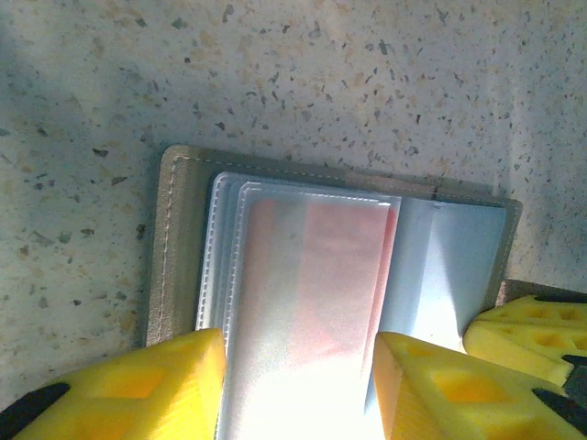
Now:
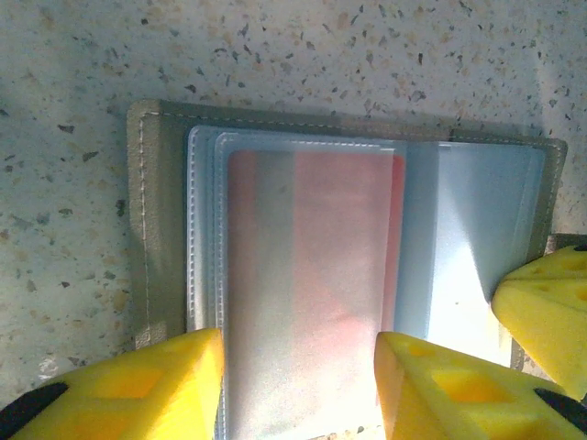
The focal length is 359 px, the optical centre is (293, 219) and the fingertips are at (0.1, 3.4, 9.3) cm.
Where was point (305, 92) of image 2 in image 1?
[320, 138]
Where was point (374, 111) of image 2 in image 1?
[375, 161]
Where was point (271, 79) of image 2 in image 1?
[291, 124]
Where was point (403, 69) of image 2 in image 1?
[403, 126]
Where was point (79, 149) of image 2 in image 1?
[109, 173]
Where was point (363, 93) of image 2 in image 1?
[368, 145]
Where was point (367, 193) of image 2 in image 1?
[363, 242]
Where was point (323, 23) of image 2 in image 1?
[342, 79]
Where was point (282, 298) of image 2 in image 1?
[281, 333]
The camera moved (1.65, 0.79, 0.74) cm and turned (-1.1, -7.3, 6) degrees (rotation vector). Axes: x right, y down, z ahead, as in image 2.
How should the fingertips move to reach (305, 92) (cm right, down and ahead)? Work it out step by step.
In image 1: (320, 138)
Lens distortion: small
With the camera's turn undone = (320, 138) rotated by (1.1, 7.3, -6) degrees = (358, 124)
Shift in x = 358 - 305 = 53 px
Pixels from centre = 358 - 293 = 65 px
Depth = (focal length · move right - pixels from centre · move ahead) / shift = (359 · 1.65 - 65 · 0.74) / 53 = (592.35 - 48.1) / 53 = 544.25 / 53 = 10.3 cm
Right of the camera = (x - centre x) · depth / focal length = (305 - 293) · 10.3 / 359 = 0.3 cm
Down from the camera = (y - centre y) · depth / focal length = (92 - 219) · 10.3 / 359 = -3.6 cm
From the fingertips = (right, down, depth) - fingertips = (0.3, -3.6, 10.3) - (0.1, 3.4, 9.3) = (0.2, -7.0, 1.0) cm
Would closing now pinch that exact spot? no
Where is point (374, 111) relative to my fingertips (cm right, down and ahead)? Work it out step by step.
In image 1: (375, 161)
Lens distortion: small
With the camera's turn undone = (375, 161) rotated by (1.1, 7.3, -6) degrees = (418, 141)
Shift in x = 418 - 374 = 44 px
Pixels from centre = 418 - 293 = 125 px
Depth = (focal length · move right - pixels from centre · move ahead) / shift = (359 · 1.65 - 125 · 0.74) / 44 = (592.35 - 92.5) / 44 = 499.85 / 44 = 11.4 cm
Right of the camera = (x - centre x) · depth / focal length = (374 - 293) · 11.4 / 359 = 2.6 cm
Down from the camera = (y - centre y) · depth / focal length = (111 - 219) · 11.4 / 359 = -3.4 cm
From the fingertips = (right, down, depth) - fingertips = (2.6, -3.4, 11.4) - (0.1, 3.4, 9.3) = (2.5, -6.8, 2.1) cm
Would closing now pinch that exact spot? no
